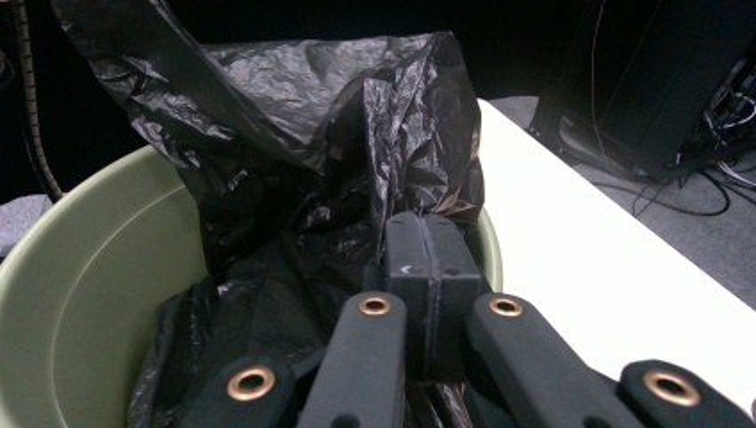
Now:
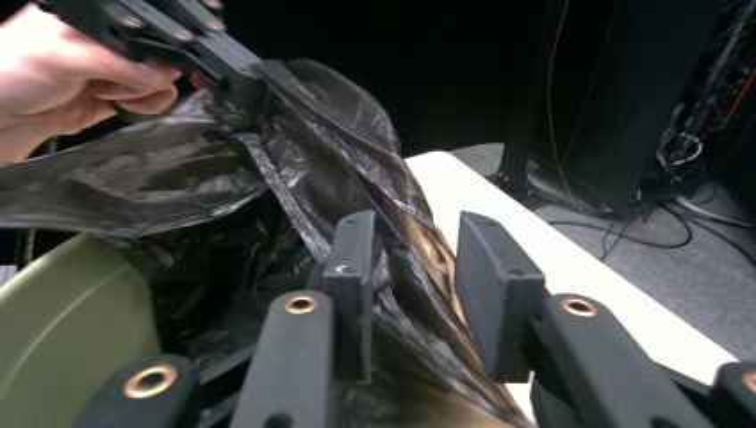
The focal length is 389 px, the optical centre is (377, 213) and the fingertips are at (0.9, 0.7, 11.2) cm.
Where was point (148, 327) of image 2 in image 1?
[196, 249]
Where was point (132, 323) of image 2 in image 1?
[181, 243]
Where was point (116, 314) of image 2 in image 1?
[166, 233]
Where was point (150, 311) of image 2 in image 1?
[198, 234]
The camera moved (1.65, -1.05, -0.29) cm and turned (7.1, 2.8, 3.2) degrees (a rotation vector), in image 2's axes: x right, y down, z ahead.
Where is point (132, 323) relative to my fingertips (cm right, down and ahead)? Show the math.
In image 1: (181, 243)
Lens distortion: small
With the camera's turn undone = (181, 243) rotated by (-7.1, -2.8, -3.2) degrees = (156, 306)
Parallax in x = 156 - 132 = 24 px
Pixels from centre = 156 - 377 = -221 px
Depth = (focal length * move right - pixels from centre * move ahead) / parallax = (389 * 1.65 - (-221) * (-0.29)) / 24 = (641.85 - 64.09) / 24 = 577.76 / 24 = 24.1 cm
Right of the camera = (x - centre x) * depth / focal length = (132 - 377) * 24.1 / 389 = -15.2 cm
Down from the camera = (y - centre y) * depth / focal length = (323 - 213) * 24.1 / 389 = 6.8 cm
Offset = (right, down, depth) - fingertips = (-15.2, 6.8, 24.1) - (0.9, 0.7, 11.2) = (-16.1, 6.1, 12.9) cm
Between the fingers? no
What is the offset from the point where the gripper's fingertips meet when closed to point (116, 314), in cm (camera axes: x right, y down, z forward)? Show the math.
In image 1: (166, 233)
Lens distortion: small
With the camera's turn undone = (166, 233) rotated by (-7.1, -2.8, -3.2) degrees = (140, 296)
Parallax in x = 140 - 116 = 24 px
Pixels from centre = 140 - 377 = -237 px
Depth = (focal length * move right - pixels from centre * move ahead) / parallax = (389 * 1.65 - (-237) * (-0.29)) / 24 = (641.85 - 68.73) / 24 = 573.12 / 24 = 23.9 cm
Right of the camera ≈ -16.2 cm
Down from the camera ≈ 6.3 cm
Offset = (right, down, depth) - fingertips = (-16.2, 6.3, 23.9) - (0.9, 0.7, 11.2) = (-17.1, 5.6, 12.7) cm
Between the fingers? no
